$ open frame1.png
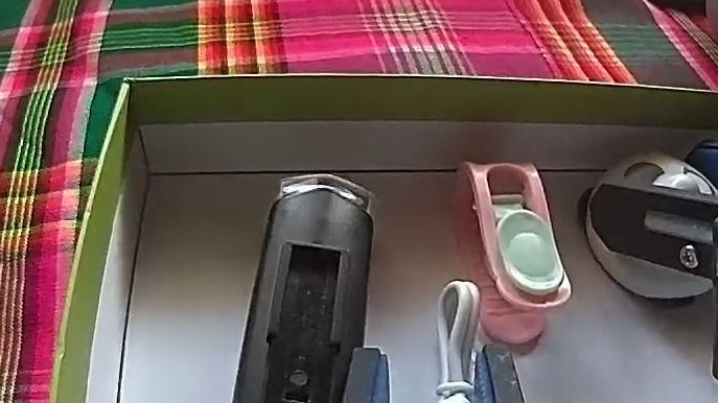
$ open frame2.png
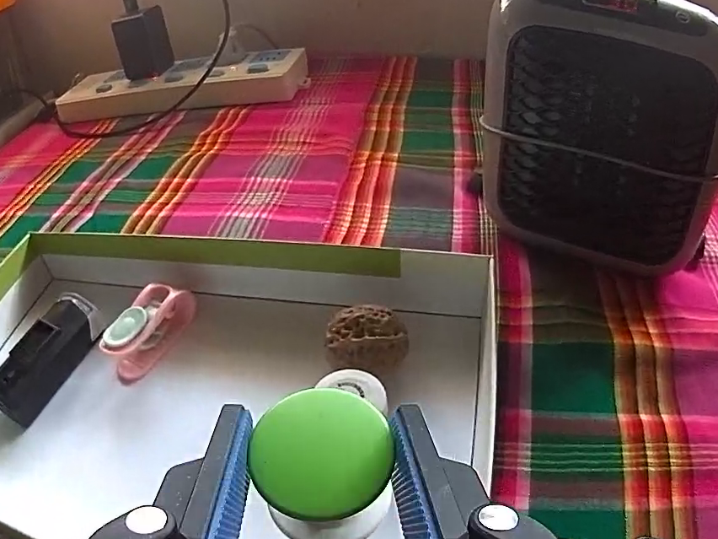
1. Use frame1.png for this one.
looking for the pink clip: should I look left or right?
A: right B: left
A
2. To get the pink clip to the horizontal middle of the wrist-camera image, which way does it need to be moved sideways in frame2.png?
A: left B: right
B
